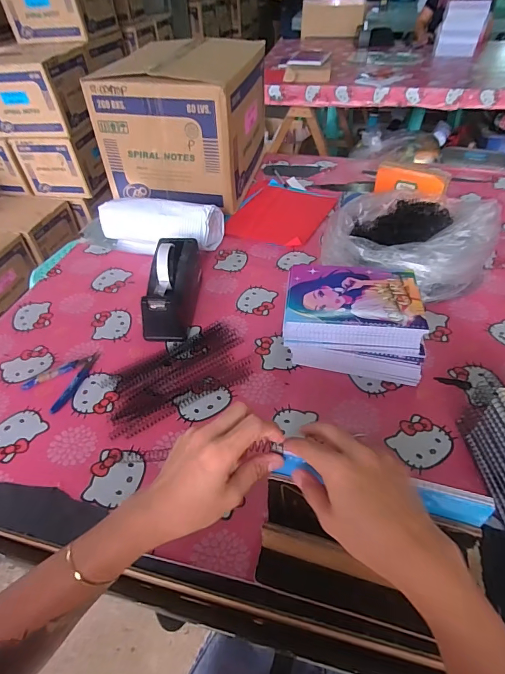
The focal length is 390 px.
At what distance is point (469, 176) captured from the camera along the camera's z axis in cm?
118.4

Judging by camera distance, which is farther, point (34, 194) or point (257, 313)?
point (34, 194)

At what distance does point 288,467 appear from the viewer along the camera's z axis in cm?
37.4

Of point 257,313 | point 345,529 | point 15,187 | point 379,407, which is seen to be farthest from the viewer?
point 15,187

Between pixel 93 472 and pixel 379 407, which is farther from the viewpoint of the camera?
pixel 379 407

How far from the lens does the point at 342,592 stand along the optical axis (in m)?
0.431

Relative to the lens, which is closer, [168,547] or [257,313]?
[168,547]

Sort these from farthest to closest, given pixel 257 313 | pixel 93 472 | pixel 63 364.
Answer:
pixel 257 313 → pixel 63 364 → pixel 93 472

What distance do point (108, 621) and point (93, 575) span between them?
3.504 ft

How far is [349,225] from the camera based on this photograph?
0.749m

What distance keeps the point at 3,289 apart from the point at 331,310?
6.208 feet

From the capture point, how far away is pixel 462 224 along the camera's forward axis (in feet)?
2.215

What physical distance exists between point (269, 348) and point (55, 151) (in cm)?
203.0

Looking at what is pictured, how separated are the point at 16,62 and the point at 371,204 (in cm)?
223.1

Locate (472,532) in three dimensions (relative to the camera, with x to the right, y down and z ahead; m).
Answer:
(0.199, 0.177, 0.357)

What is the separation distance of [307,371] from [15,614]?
0.465 meters

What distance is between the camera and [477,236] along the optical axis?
658 millimetres

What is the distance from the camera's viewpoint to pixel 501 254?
0.877m

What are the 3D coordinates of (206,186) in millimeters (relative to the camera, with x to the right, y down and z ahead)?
(-116, -376, 984)

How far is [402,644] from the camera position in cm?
39.8

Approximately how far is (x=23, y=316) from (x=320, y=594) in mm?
707

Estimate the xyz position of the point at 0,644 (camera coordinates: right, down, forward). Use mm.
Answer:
(-194, 237, 304)

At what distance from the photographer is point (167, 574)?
1.495ft
